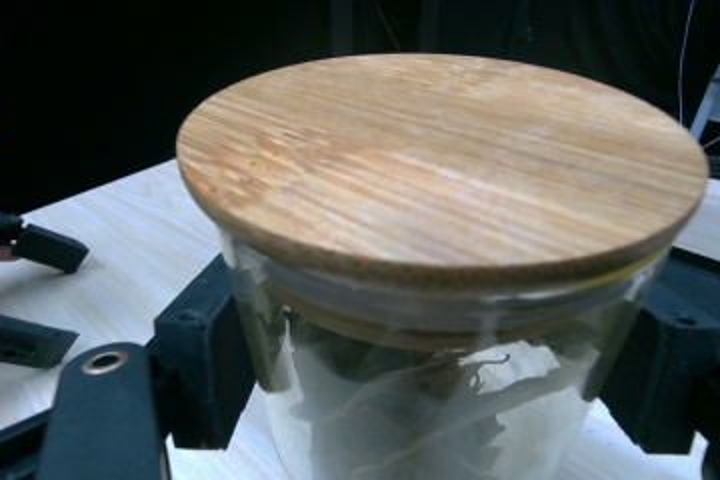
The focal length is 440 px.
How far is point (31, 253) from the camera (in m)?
0.294
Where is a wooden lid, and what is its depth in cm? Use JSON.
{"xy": [407, 171], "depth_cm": 5.3}
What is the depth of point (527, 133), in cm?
6.3
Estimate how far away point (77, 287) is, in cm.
30.6
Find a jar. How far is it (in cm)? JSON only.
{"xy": [449, 197], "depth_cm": 4.9}
